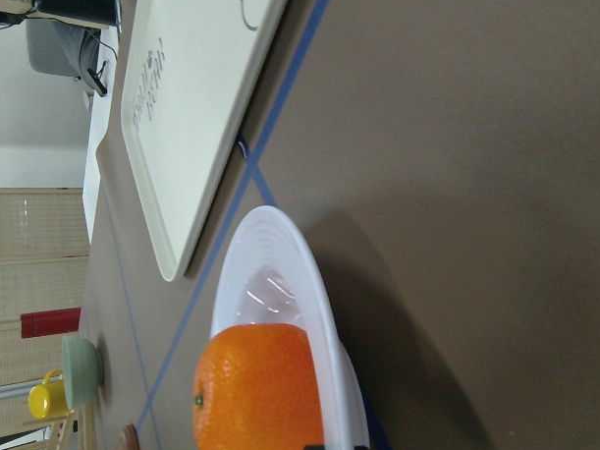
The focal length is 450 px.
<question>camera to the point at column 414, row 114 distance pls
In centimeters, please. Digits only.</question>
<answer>18.0</answer>
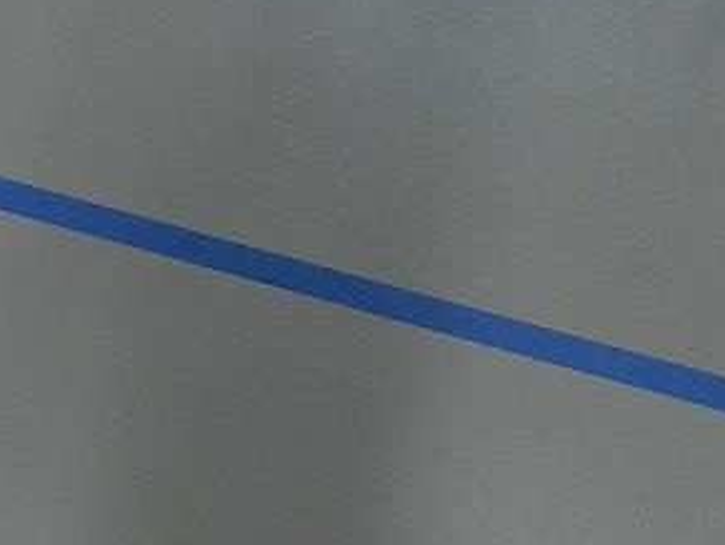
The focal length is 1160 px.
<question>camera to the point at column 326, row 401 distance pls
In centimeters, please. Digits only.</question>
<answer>35.5</answer>
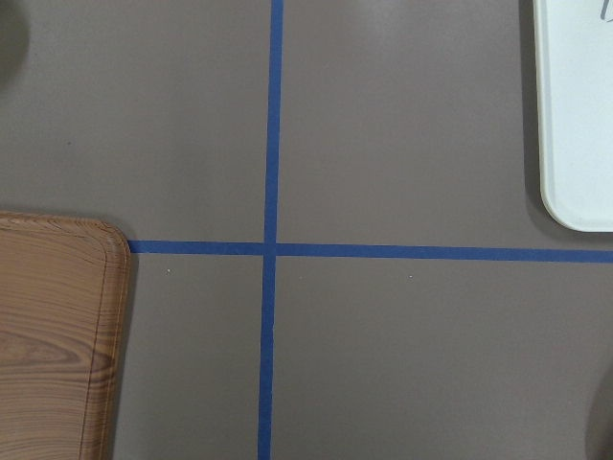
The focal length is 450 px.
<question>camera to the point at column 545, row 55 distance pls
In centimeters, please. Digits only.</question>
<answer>37.7</answer>
